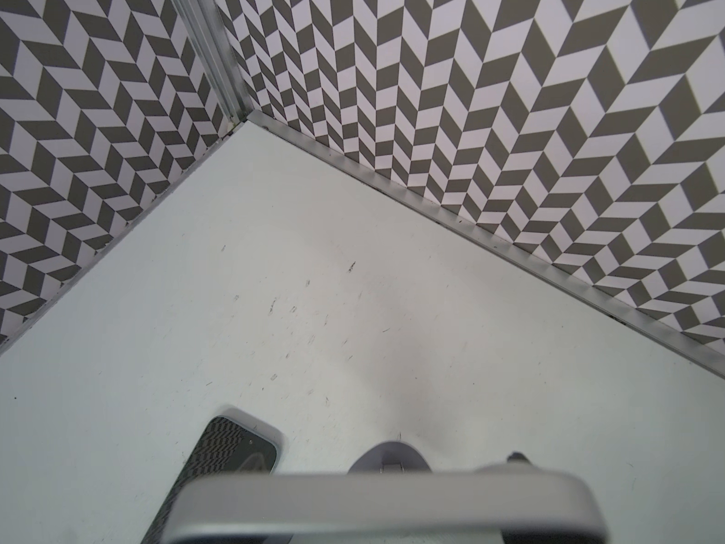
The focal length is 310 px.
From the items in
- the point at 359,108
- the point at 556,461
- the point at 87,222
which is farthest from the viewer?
the point at 87,222

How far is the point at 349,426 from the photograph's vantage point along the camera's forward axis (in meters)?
0.281

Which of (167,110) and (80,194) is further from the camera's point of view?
(167,110)

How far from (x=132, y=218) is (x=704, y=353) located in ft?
2.386

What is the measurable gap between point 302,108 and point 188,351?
321mm

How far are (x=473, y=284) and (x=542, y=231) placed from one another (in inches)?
3.78

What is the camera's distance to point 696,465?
258mm

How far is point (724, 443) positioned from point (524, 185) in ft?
0.979

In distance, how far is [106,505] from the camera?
0.853ft

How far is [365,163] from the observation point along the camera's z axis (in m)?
0.440

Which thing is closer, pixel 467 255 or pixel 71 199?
pixel 467 255

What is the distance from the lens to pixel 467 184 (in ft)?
1.184

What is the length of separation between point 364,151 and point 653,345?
39.1 cm

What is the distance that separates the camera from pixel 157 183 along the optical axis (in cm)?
46.4

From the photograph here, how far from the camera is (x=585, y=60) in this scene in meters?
0.223

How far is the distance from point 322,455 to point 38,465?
0.821ft

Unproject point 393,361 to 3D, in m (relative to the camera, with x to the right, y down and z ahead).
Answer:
(0.033, 0.086, 0.307)

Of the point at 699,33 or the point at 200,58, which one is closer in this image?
the point at 699,33

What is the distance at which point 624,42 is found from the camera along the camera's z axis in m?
0.204

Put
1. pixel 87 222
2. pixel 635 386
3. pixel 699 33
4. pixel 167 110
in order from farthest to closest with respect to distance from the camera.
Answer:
1. pixel 167 110
2. pixel 87 222
3. pixel 635 386
4. pixel 699 33

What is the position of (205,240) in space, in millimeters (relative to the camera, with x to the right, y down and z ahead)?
(-181, -31, 373)

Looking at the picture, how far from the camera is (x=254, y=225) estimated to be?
38.2 cm

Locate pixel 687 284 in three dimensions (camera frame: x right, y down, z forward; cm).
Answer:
(32.0, 1.0, 28.9)
